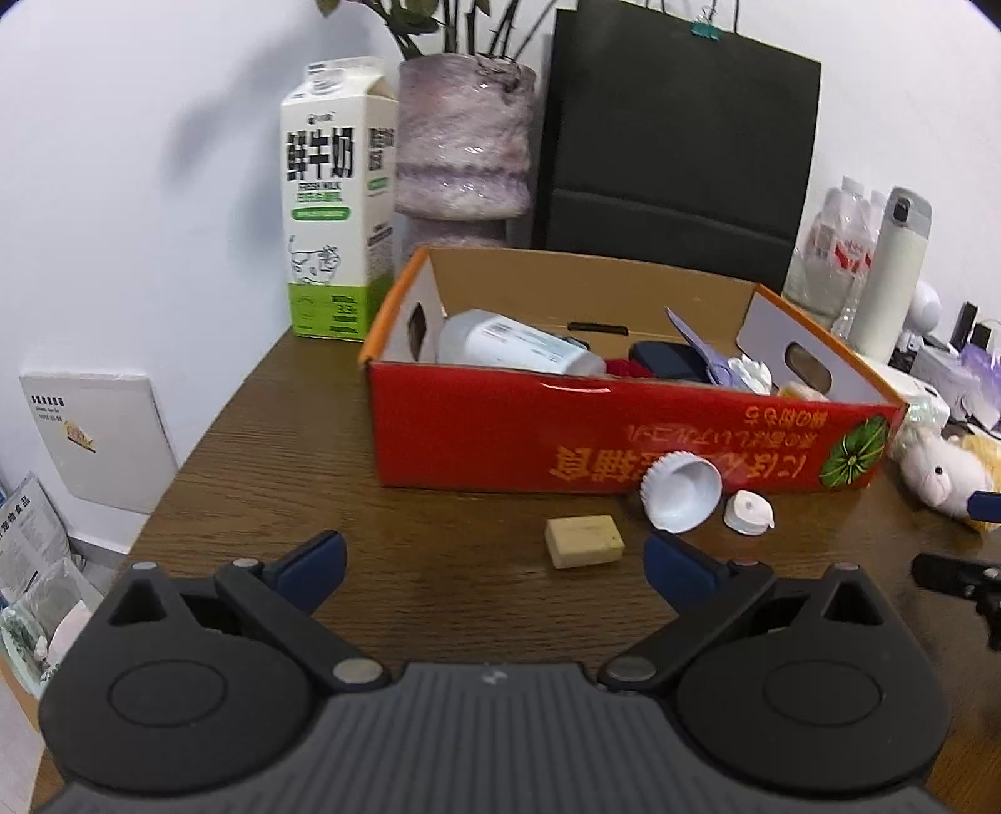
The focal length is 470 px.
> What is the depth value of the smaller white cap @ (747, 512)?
roughly 0.223 m
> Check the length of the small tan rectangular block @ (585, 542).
roughly 0.035 m
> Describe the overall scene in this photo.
A gripper faces a dark wooden table holding an open red box of assorted items, with a small tan block and two white caps in front of it. Behind the box are a milk carton, a mottled vase with plant stems and a large black bag against a white wall. Plastic bottles, a pale tumbler and a soft toy are among the clutter on the right.
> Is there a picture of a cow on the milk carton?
Yes, the carton has a line drawing of a cow on its front.
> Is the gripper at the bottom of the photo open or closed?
The gripper is open.
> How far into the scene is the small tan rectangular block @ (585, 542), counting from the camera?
roughly 0.199 m
